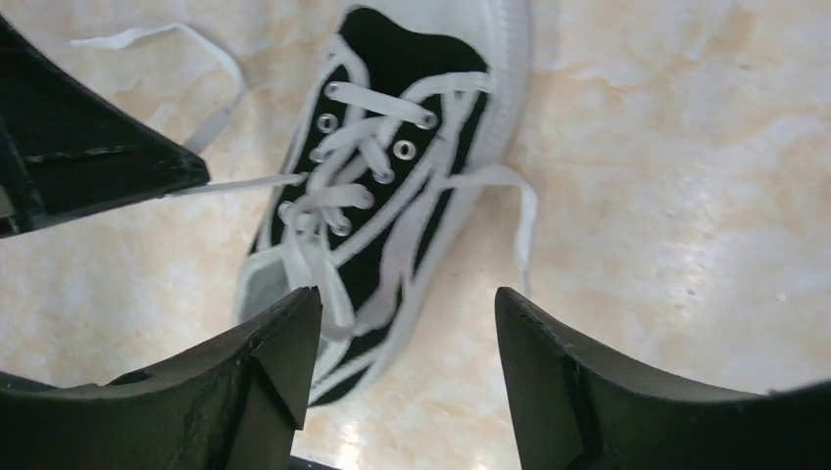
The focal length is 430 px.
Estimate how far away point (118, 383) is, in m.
0.069
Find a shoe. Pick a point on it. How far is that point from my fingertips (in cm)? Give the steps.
Where the fingertips would meet: pixel (404, 296), depth: about 14.9 cm
Shoe: pixel (416, 100), depth: about 18.5 cm
Forward = object depth - fingertip depth = 18.5 - 14.9 = 3.6 cm
Right of the fingertips: about 0.4 cm
Down from the fingertips: about -8.1 cm
Total distance = sqrt(forward^2 + right^2 + down^2) = sqrt(3.6^2 + 0.4^2 + (-8.1)^2) = 8.9 cm
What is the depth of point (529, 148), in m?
0.218
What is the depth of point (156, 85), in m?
0.284
